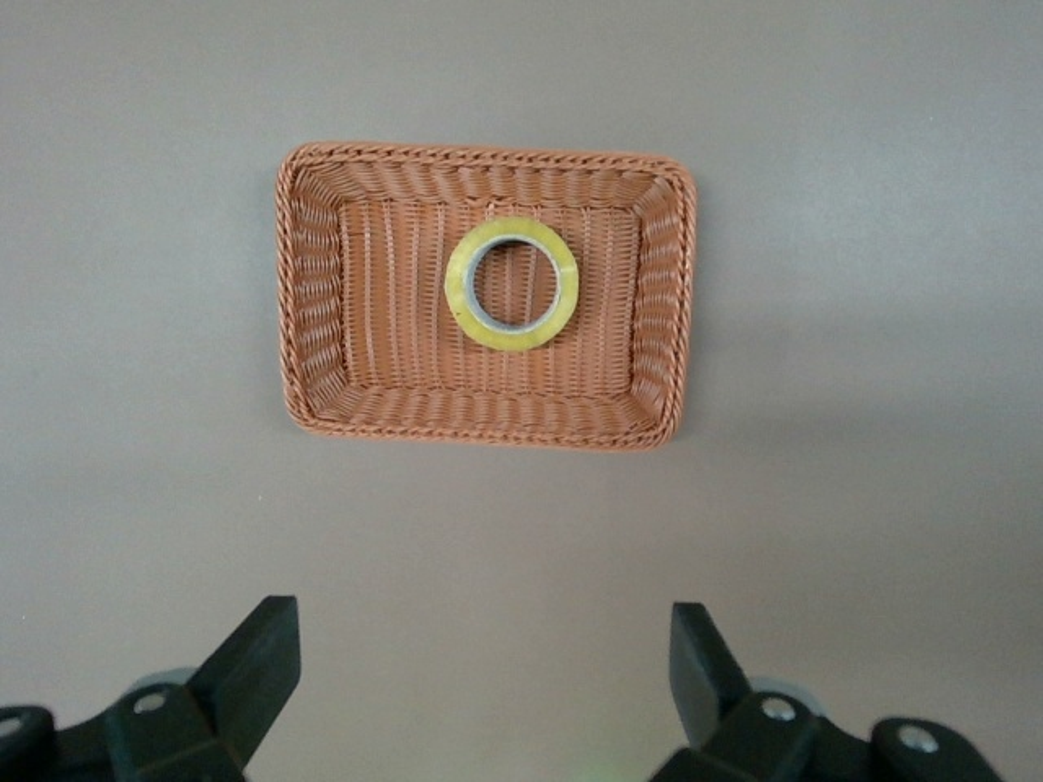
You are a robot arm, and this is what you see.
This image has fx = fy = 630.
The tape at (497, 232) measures 11.2 centimetres across.
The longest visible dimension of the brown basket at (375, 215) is 34.6 centimetres.
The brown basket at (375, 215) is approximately 24.3 centimetres in width.
